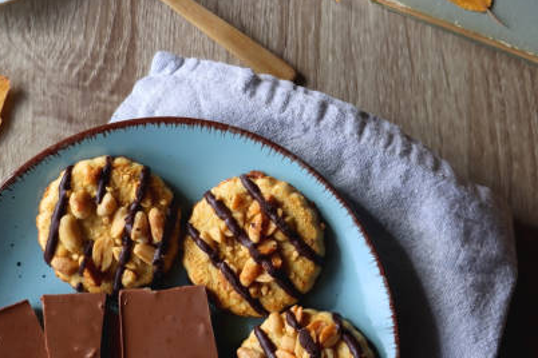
Does the gap between the lens and the cookie with chocolate drizzle at pixel (109, 225) exceed 28 centimetres?
Options: No | Yes
Answer:
Yes
Does the gap between the lens and the chocolate drizzle at pixel (127, 227) exceed 100 centimetres?
Options: No | Yes
Answer:
No
Does the gap between the lens and the spoon handle at pixel (205, 19) exceed 190 centimetres?
Options: Yes | No
Answer:
No
Does the gap between the lens and the spot at (27, 83) exceed 30 centimetres?
Options: Yes | No
Answer:
Yes
Does the gap between the lens and the spot at (97, 226) exceed 50 centimetres?
Options: Yes | No
Answer:
Yes
Does the gap between the lens and the spot at (436, 237) exceed 40 centimetres?
Options: No | Yes
Answer:
Yes
